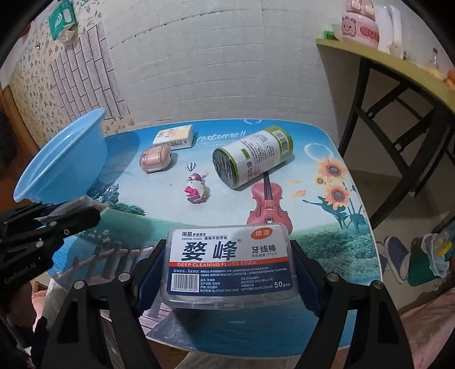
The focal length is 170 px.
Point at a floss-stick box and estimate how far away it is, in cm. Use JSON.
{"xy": [230, 264], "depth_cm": 9.2}
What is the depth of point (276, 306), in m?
0.12
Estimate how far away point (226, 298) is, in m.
0.08
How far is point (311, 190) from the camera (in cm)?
19.2
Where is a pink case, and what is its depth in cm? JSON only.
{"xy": [155, 158], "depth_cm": 22.0}
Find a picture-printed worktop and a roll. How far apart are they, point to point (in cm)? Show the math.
Picture-printed worktop: pixel (327, 216), depth ≈ 16.7 cm
Roll: pixel (253, 157), depth ≈ 18.0 cm
Offset in the image plane ≈ 10.3 cm
Depth offset = 18.0 - 16.7 = 1.3 cm
Distance = √(offset in the image plane² + depth offset²) = √(10.3² + 1.3²) = 10.4 cm
